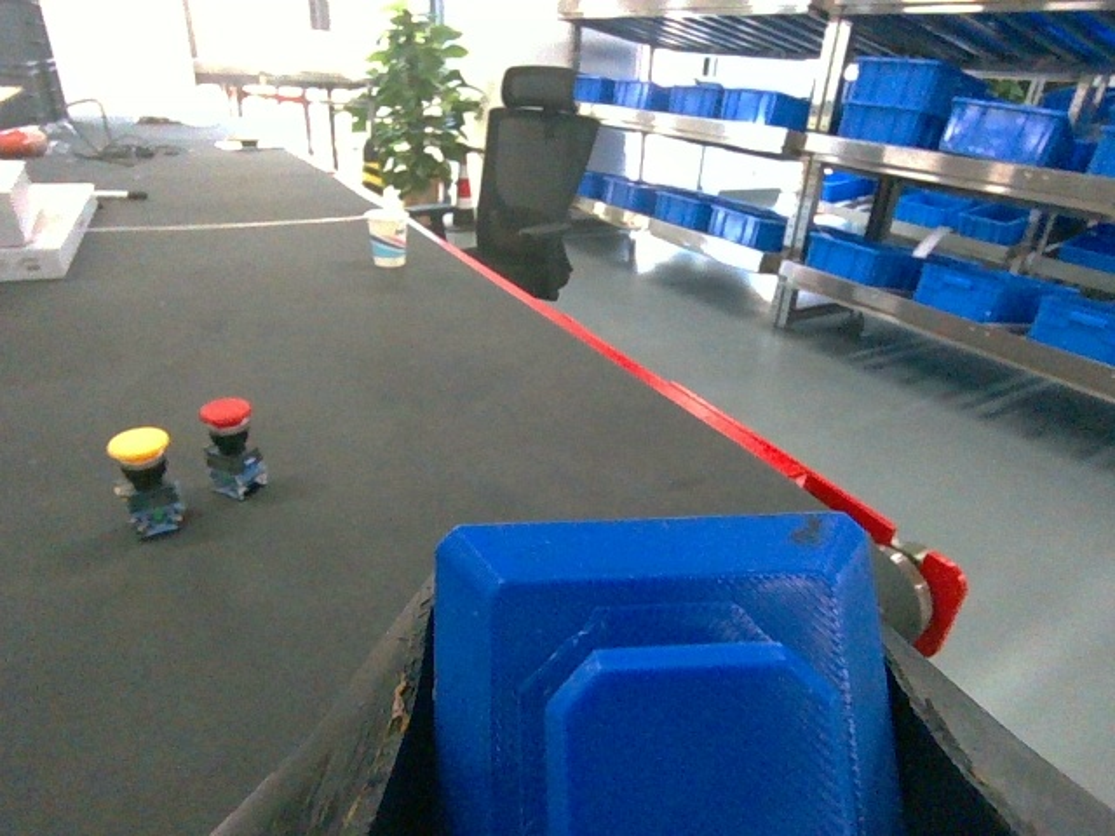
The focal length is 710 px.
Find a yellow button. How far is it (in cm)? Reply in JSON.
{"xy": [141, 444], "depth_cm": 50.7}
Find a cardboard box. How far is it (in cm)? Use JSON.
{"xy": [67, 204], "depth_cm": 127.5}
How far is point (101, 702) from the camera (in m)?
0.40
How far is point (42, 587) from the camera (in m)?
0.48
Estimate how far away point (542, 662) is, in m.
0.06
